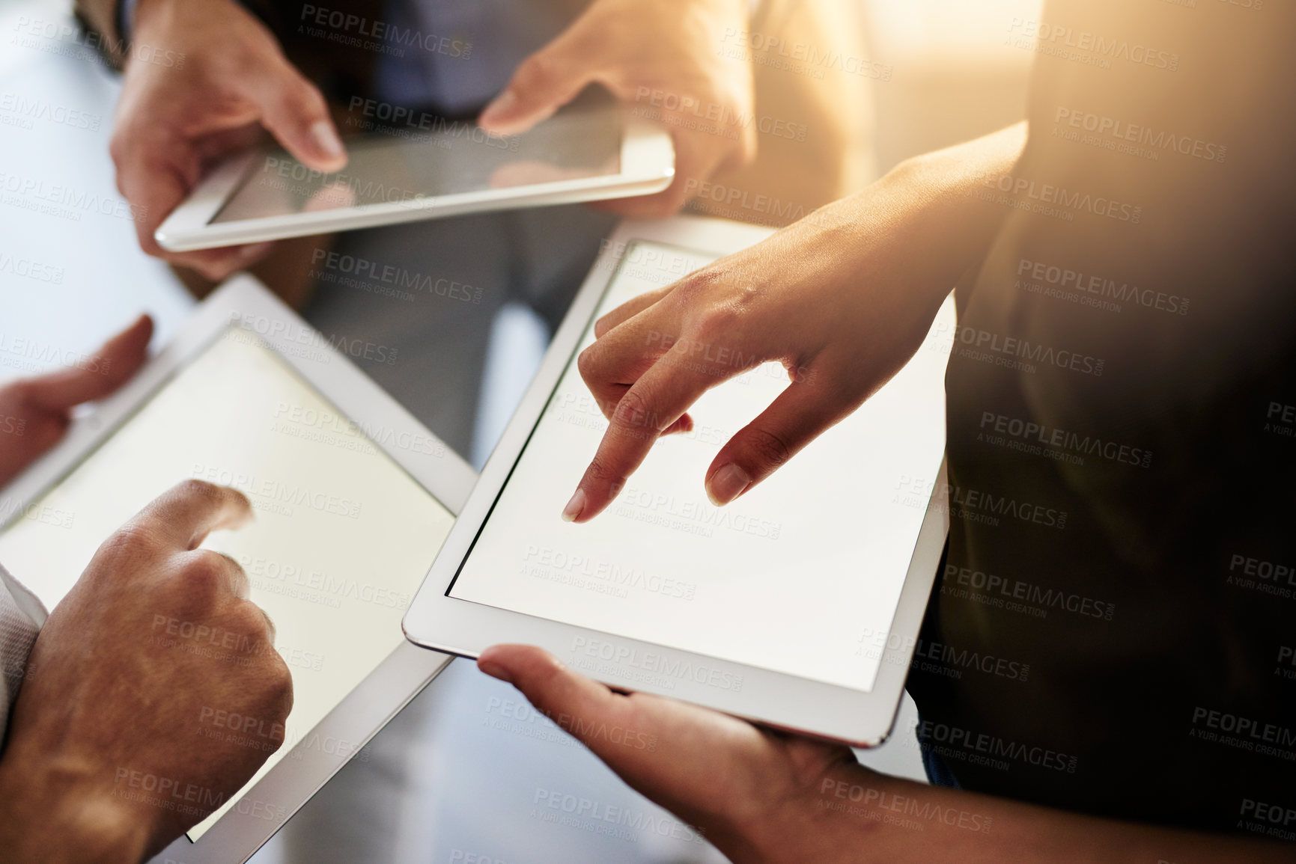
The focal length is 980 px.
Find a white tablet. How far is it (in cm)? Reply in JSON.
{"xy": [689, 559], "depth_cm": 35.5}
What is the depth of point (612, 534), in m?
0.360
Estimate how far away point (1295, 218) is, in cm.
27.0
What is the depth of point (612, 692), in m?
0.332
